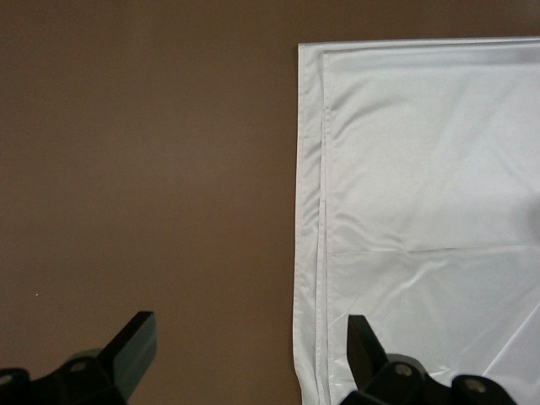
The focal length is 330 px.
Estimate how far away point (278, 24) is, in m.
0.574
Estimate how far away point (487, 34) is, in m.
0.549
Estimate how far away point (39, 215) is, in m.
0.634
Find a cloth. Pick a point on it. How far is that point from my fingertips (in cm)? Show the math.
Where the fingertips would meet: at (252, 329), depth: about 16.4 cm
Cloth: at (418, 168), depth: about 57.5 cm
Ahead = object depth - fingertip depth = 57.5 - 16.4 = 41.1 cm
Right of the fingertips: about 26.8 cm
Down from the fingertips: about -12.9 cm
Total distance = sqrt(ahead^2 + right^2 + down^2) = sqrt(41.1^2 + 26.8^2 + (-12.9)^2) = 50.7 cm
